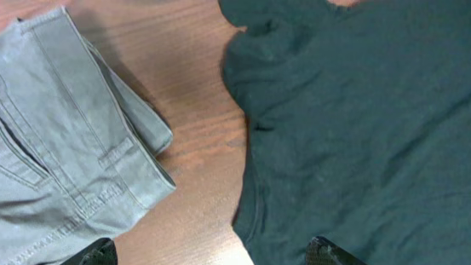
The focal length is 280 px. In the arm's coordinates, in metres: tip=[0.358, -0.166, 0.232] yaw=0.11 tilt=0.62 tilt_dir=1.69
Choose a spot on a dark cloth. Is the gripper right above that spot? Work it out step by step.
Dark cloth: pixel (353, 80)
Spot straight below the gripper: (213, 215)
Gap right in the image ≈ 0.175 m
Gap up in the image ≈ 0.167 m
Image right, in the arm's axes = (cos(yaw), sin(yaw)) = (cos(0.11), sin(0.11)) = (0.994, 0.110)
Image up, in the arm's axes = (-sin(yaw), cos(yaw)) = (-0.110, 0.994)
Move = gap right · image right + gap up · image up = 0.175 · (0.994, 0.110) + 0.167 · (-0.110, 0.994) = (0.156, 0.185) m
New position = tip + move = (0.358, -0.166) + (0.156, 0.185) = (0.514, 0.019) m
Length of the move = √(0.156² + 0.185²) = 0.242 m
Lined up (within 0.02 m)? 0.242 ≥ 0.02, so no
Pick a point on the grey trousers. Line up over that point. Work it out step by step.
Grey trousers: pixel (54, 179)
Spot straight below the gripper: (213, 215)
Gap right in the image ≈ -0.152 m
Gap up in the image ≈ 0.037 m
Image right, in the arm's axes = (cos(yaw), sin(yaw)) = (cos(0.11), sin(0.11)) = (0.994, 0.110)
Image up, in the arm's axes = (-sin(yaw), cos(yaw)) = (-0.110, 0.994)
Move = gap right · image right + gap up · image up = -0.152 · (0.994, 0.110) + 0.037 · (-0.110, 0.994) = (-0.155, 0.020) m
New position = tip + move = (0.358, -0.166) + (-0.155, 0.020) = (0.203, -0.146) m
Length of the move = √((-0.155)² + 0.020²) = 0.156 m
Lined up already (within 0.02 m)? 0.156 ≥ 0.02, so no
